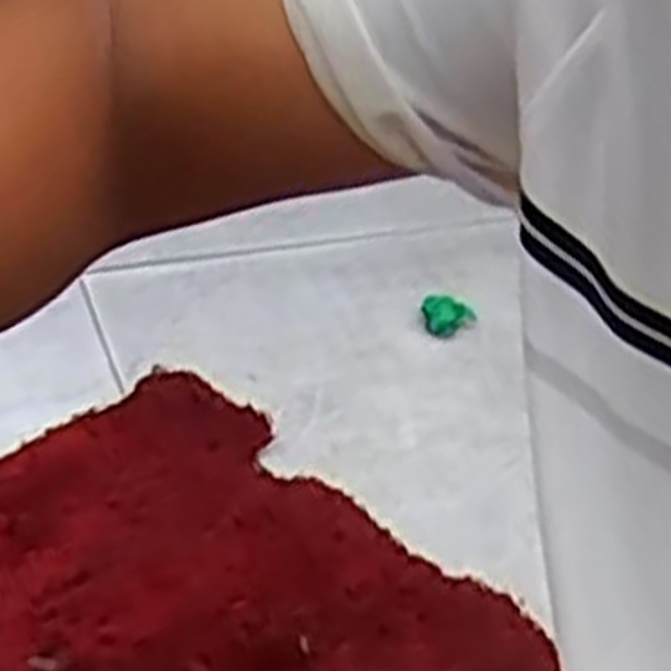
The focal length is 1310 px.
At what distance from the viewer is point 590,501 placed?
1.073ft

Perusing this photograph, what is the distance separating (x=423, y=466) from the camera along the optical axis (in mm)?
1066

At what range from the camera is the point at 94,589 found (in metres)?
0.905

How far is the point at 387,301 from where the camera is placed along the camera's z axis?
1.193 m

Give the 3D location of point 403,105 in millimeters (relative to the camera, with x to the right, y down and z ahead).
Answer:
(16, -55, 313)

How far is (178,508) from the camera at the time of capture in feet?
3.194

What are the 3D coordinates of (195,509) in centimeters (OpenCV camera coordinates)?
(-10.3, 12.7, 97.6)

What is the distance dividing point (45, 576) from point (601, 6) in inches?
27.98

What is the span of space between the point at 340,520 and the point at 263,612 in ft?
0.357

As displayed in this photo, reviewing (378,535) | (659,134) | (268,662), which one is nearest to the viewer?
(659,134)

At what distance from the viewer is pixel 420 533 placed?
100.9cm

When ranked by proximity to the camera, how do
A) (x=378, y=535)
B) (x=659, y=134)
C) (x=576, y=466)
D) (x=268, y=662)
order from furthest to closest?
1. (x=378, y=535)
2. (x=268, y=662)
3. (x=576, y=466)
4. (x=659, y=134)

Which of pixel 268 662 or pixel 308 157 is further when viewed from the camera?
pixel 268 662

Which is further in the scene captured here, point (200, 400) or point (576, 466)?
point (200, 400)

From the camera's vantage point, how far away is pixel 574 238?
0.304 meters

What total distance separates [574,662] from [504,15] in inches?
6.05

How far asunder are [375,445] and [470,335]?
0.159 m

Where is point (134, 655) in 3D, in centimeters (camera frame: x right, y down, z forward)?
(-13.1, 20.6, 86.9)

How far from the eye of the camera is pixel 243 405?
1.079 m

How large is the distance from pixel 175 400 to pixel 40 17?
2.390 ft

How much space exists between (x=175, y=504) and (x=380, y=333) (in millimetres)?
290

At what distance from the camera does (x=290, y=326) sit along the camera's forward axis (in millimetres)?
1169
